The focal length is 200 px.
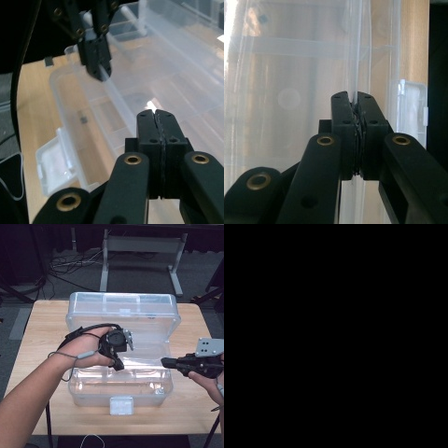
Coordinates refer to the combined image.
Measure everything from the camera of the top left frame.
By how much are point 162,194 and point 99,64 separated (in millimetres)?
154

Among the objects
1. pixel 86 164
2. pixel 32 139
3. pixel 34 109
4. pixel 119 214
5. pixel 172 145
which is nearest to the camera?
pixel 119 214

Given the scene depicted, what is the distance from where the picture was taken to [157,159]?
7.8 centimetres

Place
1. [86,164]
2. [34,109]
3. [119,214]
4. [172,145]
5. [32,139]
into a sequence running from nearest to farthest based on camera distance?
[119,214] → [172,145] → [86,164] → [32,139] → [34,109]

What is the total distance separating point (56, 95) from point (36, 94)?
0.600 feet

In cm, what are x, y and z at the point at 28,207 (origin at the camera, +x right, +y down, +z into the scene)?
(-11.5, 13.4, 29.7)

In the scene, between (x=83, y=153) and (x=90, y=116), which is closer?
(x=83, y=153)

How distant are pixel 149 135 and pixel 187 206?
0.031m

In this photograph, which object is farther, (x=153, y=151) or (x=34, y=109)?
(x=34, y=109)

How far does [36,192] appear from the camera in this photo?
0.312 metres

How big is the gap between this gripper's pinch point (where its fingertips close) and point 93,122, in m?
0.292

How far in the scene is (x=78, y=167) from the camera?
22.3cm

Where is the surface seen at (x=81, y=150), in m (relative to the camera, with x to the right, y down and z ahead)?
(-0.051, 0.066, 0.355)

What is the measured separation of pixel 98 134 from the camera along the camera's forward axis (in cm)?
37.5

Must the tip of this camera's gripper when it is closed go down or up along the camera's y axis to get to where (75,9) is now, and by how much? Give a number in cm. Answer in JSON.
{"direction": "up", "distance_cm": 9.5}

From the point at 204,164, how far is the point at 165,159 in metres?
0.017

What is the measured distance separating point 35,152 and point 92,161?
10.2 cm

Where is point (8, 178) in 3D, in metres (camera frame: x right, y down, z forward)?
(-0.194, 0.126, 0.406)

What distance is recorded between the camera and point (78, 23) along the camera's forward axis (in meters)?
0.175

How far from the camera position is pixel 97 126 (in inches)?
15.33

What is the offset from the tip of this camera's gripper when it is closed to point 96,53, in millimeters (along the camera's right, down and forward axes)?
(-37, -65, 91)

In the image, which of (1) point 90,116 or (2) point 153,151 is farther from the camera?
(1) point 90,116

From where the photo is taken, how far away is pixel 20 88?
49.3cm

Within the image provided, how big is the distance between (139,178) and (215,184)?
0.073 feet

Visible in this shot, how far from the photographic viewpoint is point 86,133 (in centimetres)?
38.0

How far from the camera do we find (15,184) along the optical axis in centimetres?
39.7

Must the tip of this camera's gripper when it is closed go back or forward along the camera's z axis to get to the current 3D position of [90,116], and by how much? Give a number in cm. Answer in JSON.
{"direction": "forward", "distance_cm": 29.9}
